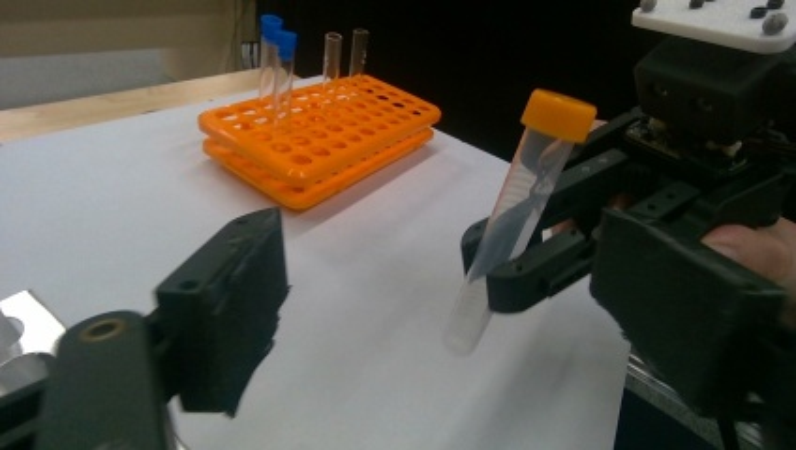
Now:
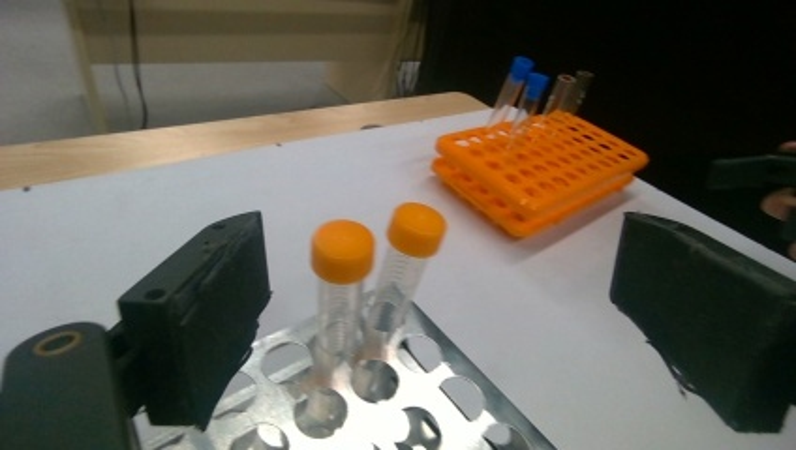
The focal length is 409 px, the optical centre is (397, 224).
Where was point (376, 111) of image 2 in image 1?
[162, 95]
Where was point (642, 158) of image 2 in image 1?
[435, 112]
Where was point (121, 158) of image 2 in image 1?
out of view
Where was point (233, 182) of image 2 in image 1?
out of view
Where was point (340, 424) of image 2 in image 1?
out of view
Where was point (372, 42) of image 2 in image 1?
[205, 24]
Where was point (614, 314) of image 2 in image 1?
[397, 271]
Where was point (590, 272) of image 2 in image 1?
[378, 233]
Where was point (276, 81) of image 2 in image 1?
[102, 77]
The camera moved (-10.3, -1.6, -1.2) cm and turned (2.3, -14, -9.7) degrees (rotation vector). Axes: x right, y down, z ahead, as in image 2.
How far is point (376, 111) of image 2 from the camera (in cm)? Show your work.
Match in image 1: (162, 95)
Lens distortion: small
With the camera's turn undone = (162, 95) rotated by (-2.3, 14, 9.7) degrees = (302, 98)
Shift in x = 302 - 376 = -74 px
Pixels from centre = 302 - 397 = -95 px
Depth = (focal length * move right - pixels from centre * move ahead) / shift = (409 * (-10.3) - (-95) * (-1.2)) / (-74) = (-4212.7 - 114) / (-74) = -4326.7 / (-74) = 58.5 cm
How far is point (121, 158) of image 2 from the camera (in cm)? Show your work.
Match in image 1: out of view, so can't triangulate
Estimated depth ~ 37.9 cm
